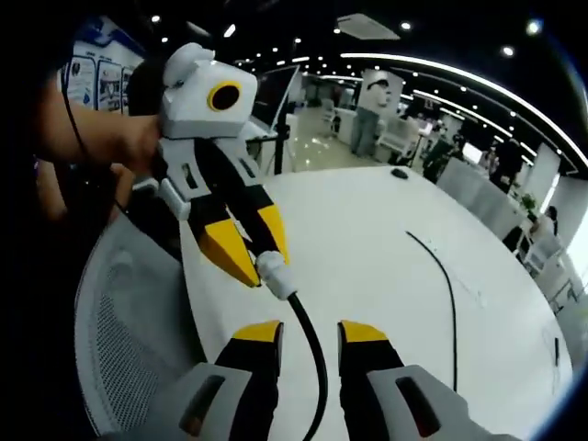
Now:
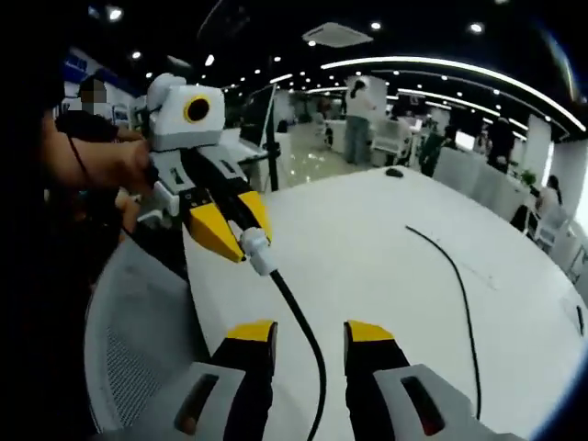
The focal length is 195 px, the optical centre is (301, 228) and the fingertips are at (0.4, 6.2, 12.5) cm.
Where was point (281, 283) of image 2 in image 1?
[295, 301]
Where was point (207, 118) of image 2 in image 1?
[233, 108]
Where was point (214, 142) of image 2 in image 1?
[235, 135]
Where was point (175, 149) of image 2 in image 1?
[189, 138]
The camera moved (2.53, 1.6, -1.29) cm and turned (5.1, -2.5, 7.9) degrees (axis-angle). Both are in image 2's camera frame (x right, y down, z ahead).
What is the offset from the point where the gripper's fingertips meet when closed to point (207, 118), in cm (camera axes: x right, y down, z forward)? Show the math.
Same point in image 1: (233, 108)
Lens distortion: too large to triangulate
Estimated depth ≈ 15.3 cm
Right of the camera ≈ -9.3 cm
Down from the camera ≈ -10.8 cm
From the fingertips = (right, down, depth) - fingertips = (-9.3, -10.8, 15.3) - (0.4, 6.2, 12.5) = (-9.7, -17.0, 2.8) cm
If I closed now, would that point be between the fingertips? no
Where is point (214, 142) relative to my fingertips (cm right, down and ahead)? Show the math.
Same point in image 1: (235, 135)
Lens distortion: too large to triangulate
Estimated depth ≈ 18.2 cm
Right of the camera ≈ -9.5 cm
Down from the camera ≈ -9.4 cm
From the fingertips = (right, down, depth) - fingertips = (-9.5, -9.4, 18.2) - (0.4, 6.2, 12.5) = (-9.9, -15.6, 5.7) cm
If I closed now, would that point be between the fingertips? no
